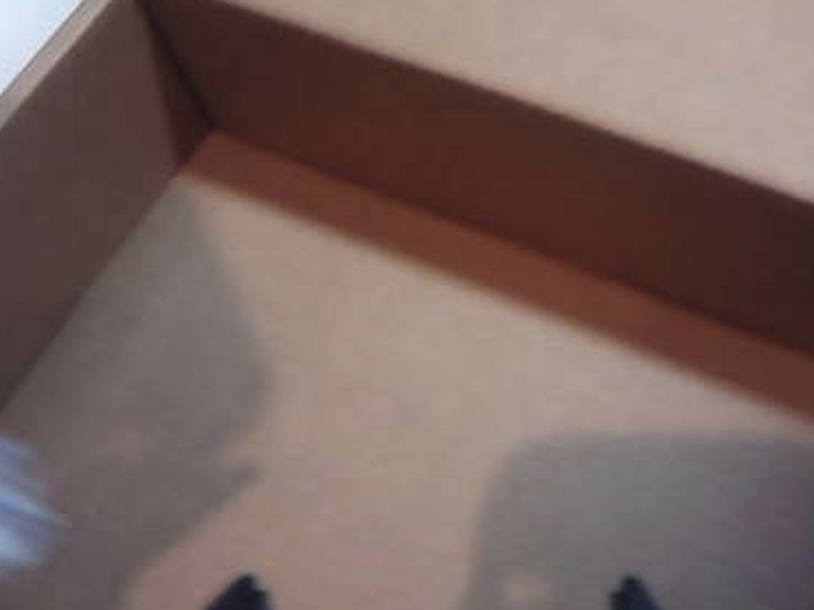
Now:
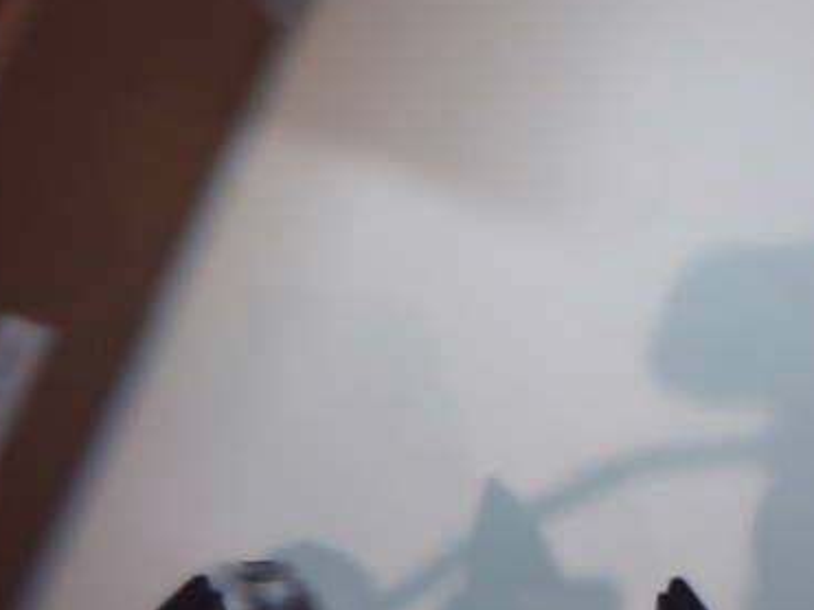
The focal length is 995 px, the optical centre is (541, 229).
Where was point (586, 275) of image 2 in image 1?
out of view
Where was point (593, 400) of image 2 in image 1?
out of view
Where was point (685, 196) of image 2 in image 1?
out of view
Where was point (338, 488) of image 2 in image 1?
out of view
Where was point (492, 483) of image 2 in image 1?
out of view
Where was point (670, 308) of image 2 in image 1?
out of view
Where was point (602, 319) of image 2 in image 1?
out of view
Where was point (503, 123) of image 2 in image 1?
out of view
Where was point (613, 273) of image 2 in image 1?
out of view
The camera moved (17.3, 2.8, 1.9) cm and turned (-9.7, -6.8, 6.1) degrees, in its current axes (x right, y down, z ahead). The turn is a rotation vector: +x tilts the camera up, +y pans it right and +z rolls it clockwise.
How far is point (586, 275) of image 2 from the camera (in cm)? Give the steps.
Match in image 1: out of view, so can't triangulate
Depth ≈ 18.5 cm
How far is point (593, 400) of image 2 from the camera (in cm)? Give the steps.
Match in image 1: out of view, so can't triangulate
Depth ≈ 17.7 cm
